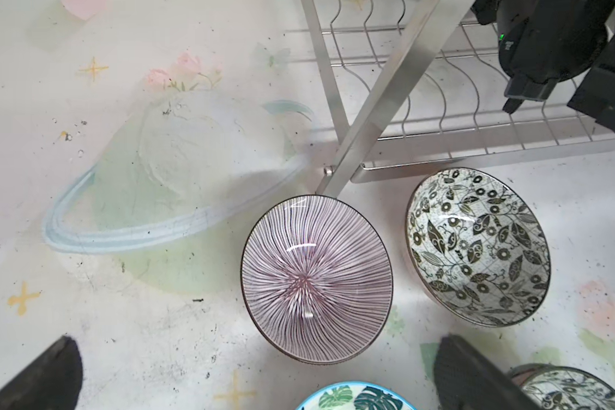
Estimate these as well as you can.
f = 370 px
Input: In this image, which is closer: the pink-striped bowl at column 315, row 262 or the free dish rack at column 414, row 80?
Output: free dish rack
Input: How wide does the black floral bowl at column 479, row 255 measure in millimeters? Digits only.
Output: 104
